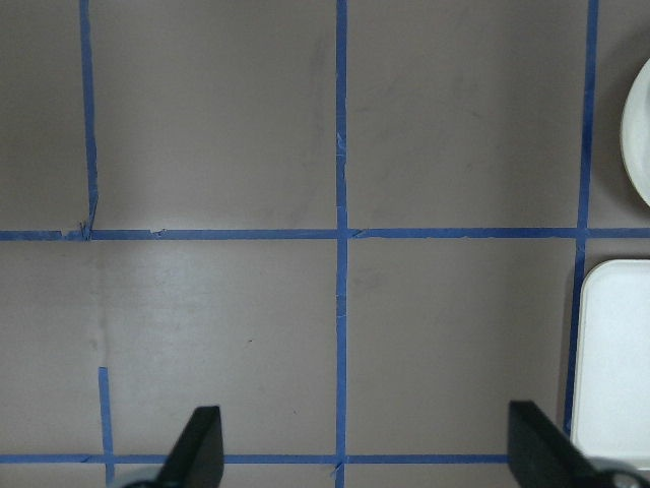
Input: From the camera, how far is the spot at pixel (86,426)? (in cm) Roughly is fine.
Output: 49 cm
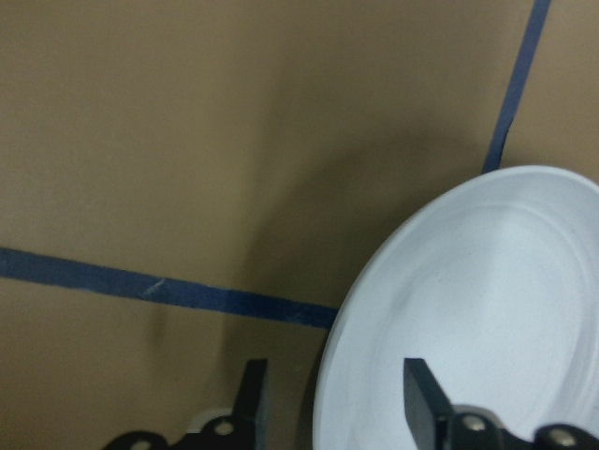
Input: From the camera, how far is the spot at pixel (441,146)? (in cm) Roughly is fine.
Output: 20 cm
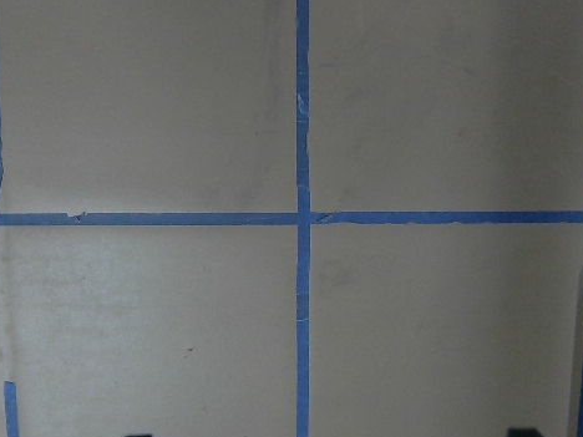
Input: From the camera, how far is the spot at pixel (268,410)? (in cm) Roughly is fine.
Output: 48 cm
